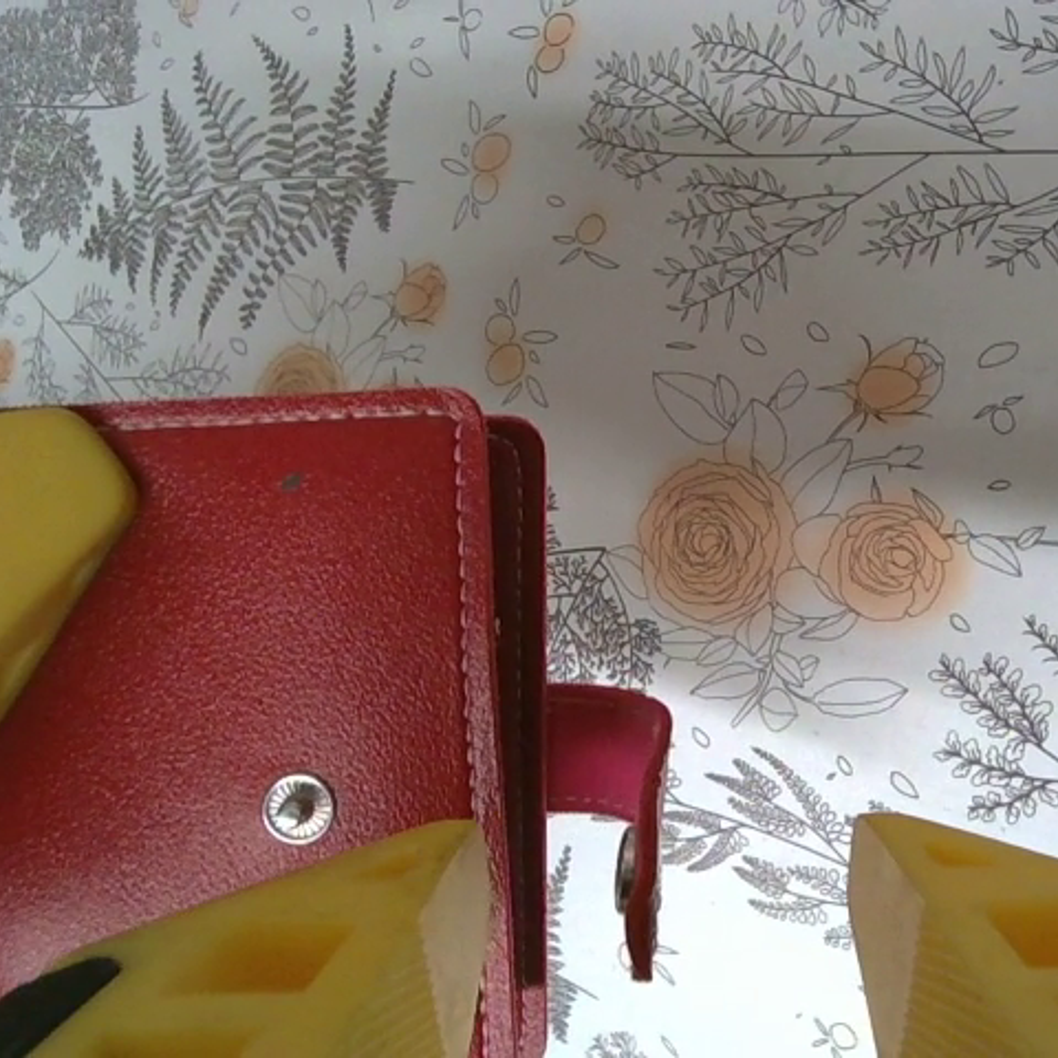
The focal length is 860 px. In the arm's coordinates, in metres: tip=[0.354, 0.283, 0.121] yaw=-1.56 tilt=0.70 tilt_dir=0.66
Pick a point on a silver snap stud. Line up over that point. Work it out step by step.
Silver snap stud: pixel (298, 805)
Going straight down, the gripper lands at: (884, 732)
Offset right in the image ~ -0.046 m
Offset up in the image ~ 0.003 m
Image right, in the arm's axes = (cos(yaw), sin(yaw)) = (cos(-1.56), sin(-1.56)) = (0.011, -1.000)
Image up, in the arm's axes = (-sin(yaw), cos(yaw)) = (1.000, 0.011)
Move = offset right * image right + offset up * image up = -0.046 * (0.011, -1.000) + 0.003 * (1.000, 0.011) = (0.002, 0.046) m
New position = tip + move = (0.354, 0.283) + (0.002, 0.046) = (0.356, 0.329) m
Length of the move = sqrt(0.002**2 + 0.046**2) = 0.046 m
Lined up already (within 0.02 m)? 0.046 >= 0.02, so no
